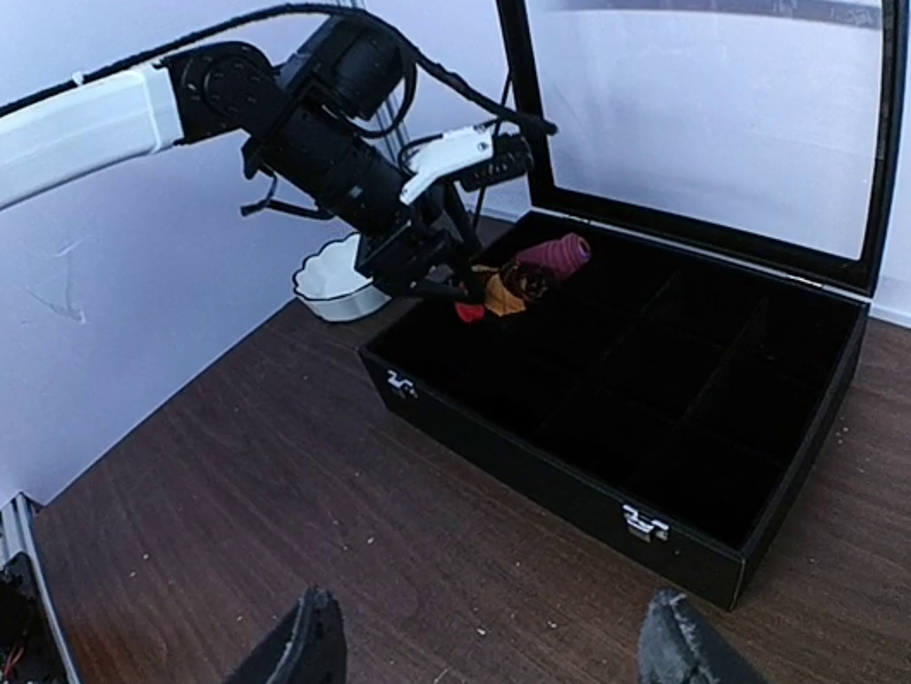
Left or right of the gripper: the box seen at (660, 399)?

right

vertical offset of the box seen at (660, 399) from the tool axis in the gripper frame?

Down by 13.7 centimeters

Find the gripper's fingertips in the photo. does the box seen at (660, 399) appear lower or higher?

Higher

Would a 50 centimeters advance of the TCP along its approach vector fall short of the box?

No

